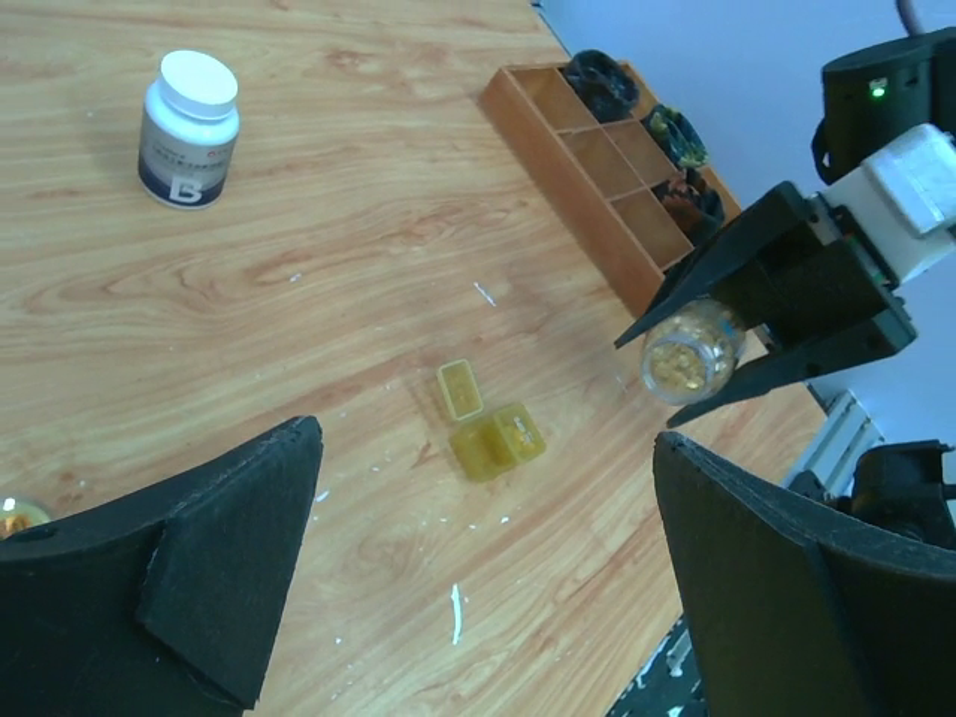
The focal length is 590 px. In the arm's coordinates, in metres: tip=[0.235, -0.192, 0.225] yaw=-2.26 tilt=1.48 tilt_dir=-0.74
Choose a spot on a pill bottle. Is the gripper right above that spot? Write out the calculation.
Pill bottle: at (190, 118)
Spot straight below the gripper: (284, 594)
Gap right in the picture ≈ -0.121 m
Gap up in the picture ≈ 0.223 m
Picture right, in the arm's axes = (cos(yaw), sin(yaw)) = (cos(-2.26), sin(-2.26)) = (-0.636, -0.772)
Picture up, in the arm's axes = (-sin(yaw), cos(yaw)) = (0.772, -0.636)
Move = gap right × picture right + gap up × picture up = -0.121 × (-0.636, -0.772) + 0.223 × (0.772, -0.636) = (0.249, -0.048) m
Goal = tip + move = (0.235, -0.192) + (0.249, -0.048) = (0.484, -0.240) m
Distance to move = √(0.249² + (-0.048)²) = 0.254 m
Lined up (within 0.02 m)? 0.254 ≥ 0.02, so no
